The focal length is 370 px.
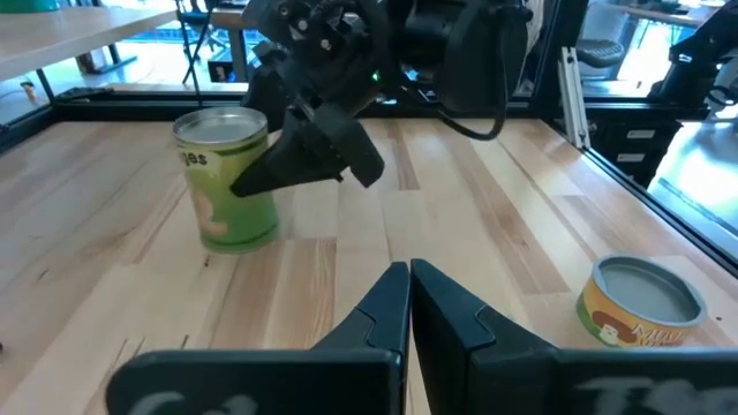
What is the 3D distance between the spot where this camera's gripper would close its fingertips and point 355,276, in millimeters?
180

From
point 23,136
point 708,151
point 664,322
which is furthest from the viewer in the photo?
point 708,151

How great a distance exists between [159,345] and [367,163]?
17.3 cm

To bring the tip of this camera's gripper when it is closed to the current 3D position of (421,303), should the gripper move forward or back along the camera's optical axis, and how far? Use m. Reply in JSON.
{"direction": "back", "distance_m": 0.023}

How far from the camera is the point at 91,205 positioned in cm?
35.4

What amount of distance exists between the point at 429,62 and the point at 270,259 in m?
0.19

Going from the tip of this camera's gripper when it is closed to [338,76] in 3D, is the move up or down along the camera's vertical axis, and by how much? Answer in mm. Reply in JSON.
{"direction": "up", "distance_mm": 113}

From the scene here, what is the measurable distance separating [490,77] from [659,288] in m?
0.18

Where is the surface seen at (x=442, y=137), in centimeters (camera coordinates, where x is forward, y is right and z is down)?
(51.2, 9.5, -10.1)

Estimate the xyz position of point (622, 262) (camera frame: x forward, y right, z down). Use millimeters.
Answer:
(260, 175, 36)

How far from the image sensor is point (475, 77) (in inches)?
8.95

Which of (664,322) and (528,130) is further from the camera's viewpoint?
(528,130)

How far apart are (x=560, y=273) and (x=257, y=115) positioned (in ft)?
0.88

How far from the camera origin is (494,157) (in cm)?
46.7

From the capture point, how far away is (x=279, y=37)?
10.06 inches

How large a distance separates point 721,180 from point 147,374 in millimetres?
2867

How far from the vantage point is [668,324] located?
0.21 meters

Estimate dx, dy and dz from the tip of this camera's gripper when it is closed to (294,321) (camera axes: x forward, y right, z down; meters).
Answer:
(0.140, -0.062, 0.054)

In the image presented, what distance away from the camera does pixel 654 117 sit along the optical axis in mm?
581

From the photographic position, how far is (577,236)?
334 millimetres

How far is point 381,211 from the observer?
360 millimetres

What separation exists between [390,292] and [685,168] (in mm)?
2839

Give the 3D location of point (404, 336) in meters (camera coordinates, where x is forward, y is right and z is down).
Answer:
(0.064, 0.005, 0.021)

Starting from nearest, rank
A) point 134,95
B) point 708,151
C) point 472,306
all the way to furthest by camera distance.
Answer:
point 472,306
point 134,95
point 708,151

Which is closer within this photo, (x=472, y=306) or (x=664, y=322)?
(x=472, y=306)

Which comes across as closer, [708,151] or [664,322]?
[664,322]

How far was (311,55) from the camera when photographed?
25.5 cm
